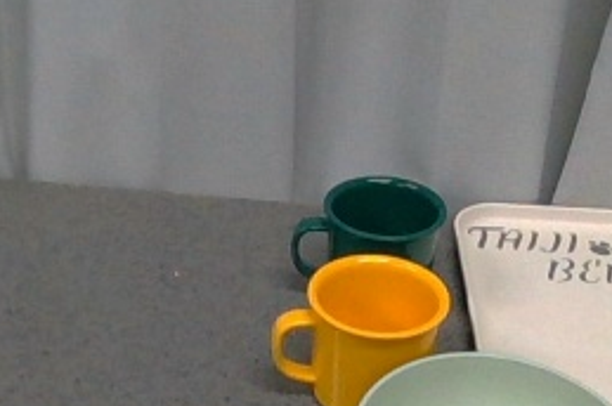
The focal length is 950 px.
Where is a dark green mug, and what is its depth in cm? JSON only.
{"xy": [372, 213], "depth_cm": 61.5}
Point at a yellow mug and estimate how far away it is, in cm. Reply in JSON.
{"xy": [376, 312], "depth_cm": 53.9}
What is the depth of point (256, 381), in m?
0.551
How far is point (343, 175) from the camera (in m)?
0.724
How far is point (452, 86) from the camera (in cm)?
67.2
